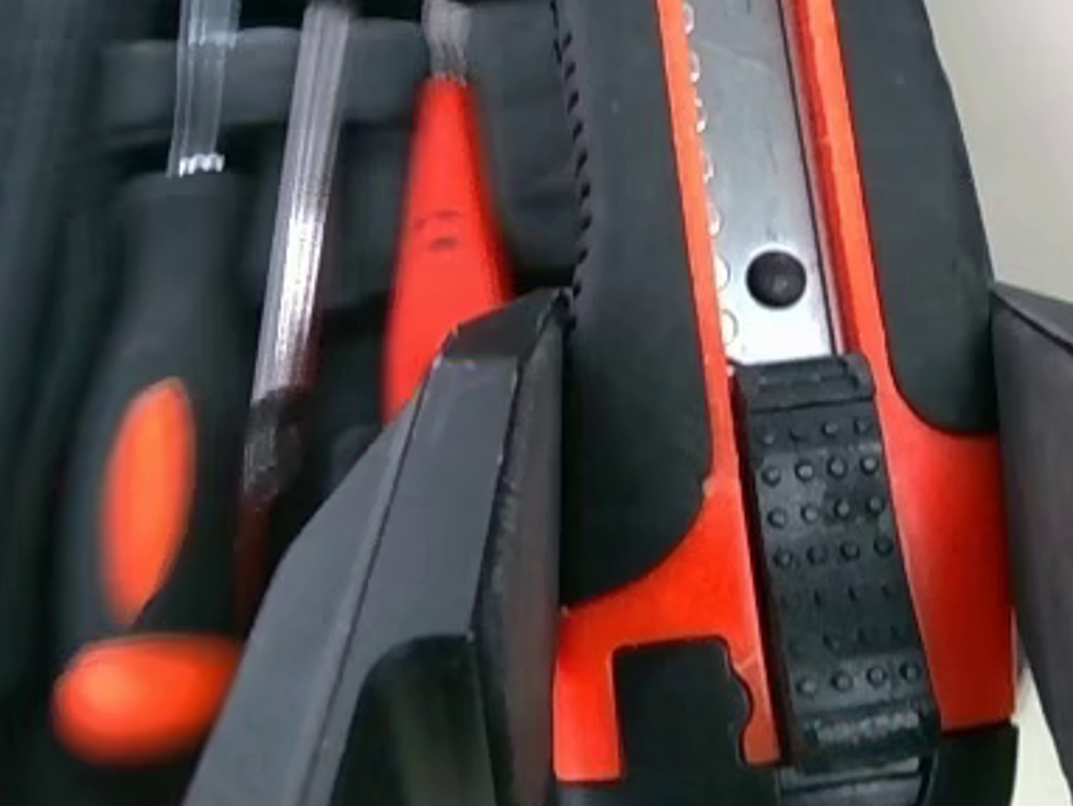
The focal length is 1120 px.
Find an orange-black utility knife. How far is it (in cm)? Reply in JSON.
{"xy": [785, 630], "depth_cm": 8.9}
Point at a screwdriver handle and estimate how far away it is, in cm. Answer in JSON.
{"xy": [150, 574], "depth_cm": 14.4}
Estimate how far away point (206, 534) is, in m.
0.149
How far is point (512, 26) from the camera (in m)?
0.188
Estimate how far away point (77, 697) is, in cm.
13.8
